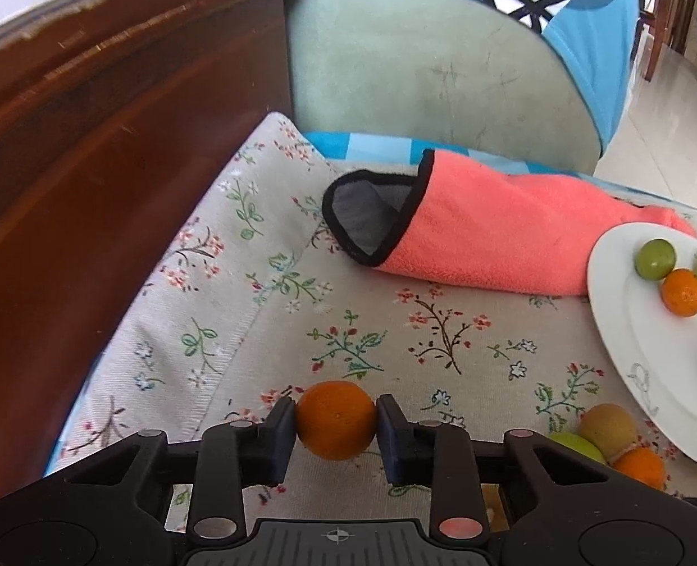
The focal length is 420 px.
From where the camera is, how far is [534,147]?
36.3 cm

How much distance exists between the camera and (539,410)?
0.189 meters

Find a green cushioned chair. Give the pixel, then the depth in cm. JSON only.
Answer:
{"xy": [429, 69], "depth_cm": 34.1}

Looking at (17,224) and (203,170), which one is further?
(203,170)

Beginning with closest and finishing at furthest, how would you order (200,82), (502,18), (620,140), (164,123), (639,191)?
1. (164,123)
2. (200,82)
3. (502,18)
4. (639,191)
5. (620,140)

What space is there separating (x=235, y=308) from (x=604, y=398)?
0.698 feet

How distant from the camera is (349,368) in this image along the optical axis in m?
0.208

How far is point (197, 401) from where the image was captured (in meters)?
0.194

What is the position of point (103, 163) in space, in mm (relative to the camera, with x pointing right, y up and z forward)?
(-111, 56, 163)

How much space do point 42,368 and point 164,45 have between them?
166 mm

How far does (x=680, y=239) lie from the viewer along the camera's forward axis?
26.1 centimetres

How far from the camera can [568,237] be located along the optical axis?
247 millimetres

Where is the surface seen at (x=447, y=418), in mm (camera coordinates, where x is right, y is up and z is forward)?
(47, -64, 188)

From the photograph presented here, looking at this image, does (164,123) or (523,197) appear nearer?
(164,123)

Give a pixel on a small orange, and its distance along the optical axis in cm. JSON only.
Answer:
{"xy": [336, 420], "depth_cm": 13.3}

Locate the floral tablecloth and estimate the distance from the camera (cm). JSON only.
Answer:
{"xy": [395, 333], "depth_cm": 22.3}

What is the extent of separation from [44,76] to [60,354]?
118mm

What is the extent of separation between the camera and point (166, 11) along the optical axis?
153mm

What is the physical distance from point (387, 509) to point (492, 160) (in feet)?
1.047

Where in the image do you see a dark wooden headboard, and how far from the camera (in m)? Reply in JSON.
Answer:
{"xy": [75, 153], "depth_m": 0.144}

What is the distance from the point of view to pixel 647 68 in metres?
1.730
